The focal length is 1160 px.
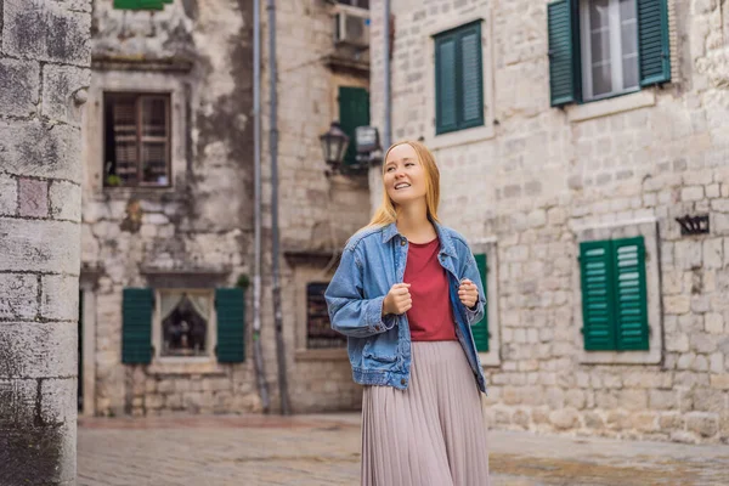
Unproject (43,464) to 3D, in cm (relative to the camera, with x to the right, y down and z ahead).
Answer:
(-178, 123, 642)

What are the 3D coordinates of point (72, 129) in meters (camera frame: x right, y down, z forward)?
(-1.71, -0.66, 6.76)

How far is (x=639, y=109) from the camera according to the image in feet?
43.0

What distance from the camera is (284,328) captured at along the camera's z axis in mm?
19562

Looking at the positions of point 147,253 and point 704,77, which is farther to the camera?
point 147,253

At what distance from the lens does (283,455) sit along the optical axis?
1136cm

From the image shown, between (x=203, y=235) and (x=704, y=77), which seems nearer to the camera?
(x=704, y=77)

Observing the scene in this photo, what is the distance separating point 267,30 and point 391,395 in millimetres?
16327

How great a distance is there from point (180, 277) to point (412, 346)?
15167mm

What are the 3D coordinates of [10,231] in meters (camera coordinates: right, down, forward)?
(-1.96, -0.06, 6.40)

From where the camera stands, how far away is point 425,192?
14.4 feet

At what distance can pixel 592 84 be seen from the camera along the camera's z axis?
45.3 ft

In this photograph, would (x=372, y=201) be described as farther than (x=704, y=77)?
Yes

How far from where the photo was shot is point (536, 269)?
564 inches

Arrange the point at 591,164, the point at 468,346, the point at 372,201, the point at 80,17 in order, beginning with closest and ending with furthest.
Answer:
the point at 468,346, the point at 80,17, the point at 591,164, the point at 372,201

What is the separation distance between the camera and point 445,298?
4293 mm

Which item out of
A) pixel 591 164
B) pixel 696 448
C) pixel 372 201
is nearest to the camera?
pixel 696 448

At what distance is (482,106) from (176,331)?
272 inches

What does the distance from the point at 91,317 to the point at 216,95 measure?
4.24m

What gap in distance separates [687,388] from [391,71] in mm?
6882

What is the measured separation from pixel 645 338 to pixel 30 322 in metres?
8.08

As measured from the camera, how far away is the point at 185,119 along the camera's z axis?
19250mm

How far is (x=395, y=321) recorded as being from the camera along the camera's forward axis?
416 centimetres
